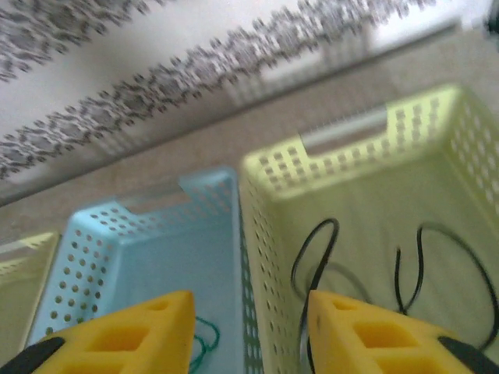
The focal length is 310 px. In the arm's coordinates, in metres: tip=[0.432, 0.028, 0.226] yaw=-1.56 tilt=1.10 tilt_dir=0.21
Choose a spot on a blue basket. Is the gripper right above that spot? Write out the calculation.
Blue basket: at (122, 257)
Spot straight below the gripper: (341, 366)
Error right in the picture ≈ -0.255 m
Error up in the picture ≈ 0.133 m
Picture right, in the arm's axes = (cos(yaw), sin(yaw)) = (cos(-1.56), sin(-1.56)) = (0.011, -1.000)
Picture up, in the arm's axes = (-sin(yaw), cos(yaw)) = (1.000, 0.011)
Move = error right * picture right + error up * picture up = -0.255 * (0.011, -1.000) + 0.133 * (1.000, 0.011) = (0.130, 0.256) m
Target = tip + move = (0.432, 0.028) + (0.130, 0.256) = (0.562, 0.284) m
Length of the move = sqrt(0.130^2 + 0.256^2) = 0.287 m
Lined up (within 0.02 m)? 0.287 >= 0.02, so no
